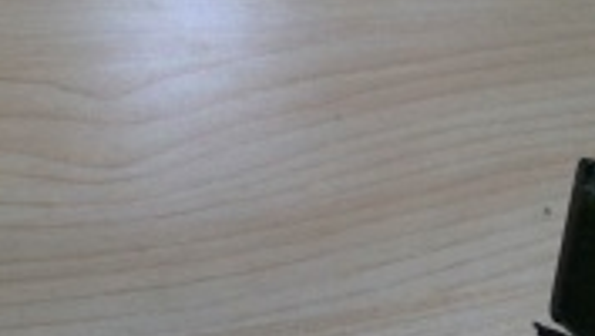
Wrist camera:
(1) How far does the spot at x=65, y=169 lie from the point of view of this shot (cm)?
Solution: 16.3
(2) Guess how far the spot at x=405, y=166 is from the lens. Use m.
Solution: 0.187
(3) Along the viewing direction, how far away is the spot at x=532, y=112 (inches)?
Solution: 8.4
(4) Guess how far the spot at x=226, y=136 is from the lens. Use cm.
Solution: 18.1
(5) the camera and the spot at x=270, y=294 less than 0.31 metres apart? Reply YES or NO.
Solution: YES
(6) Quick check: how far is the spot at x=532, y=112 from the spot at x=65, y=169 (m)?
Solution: 0.127
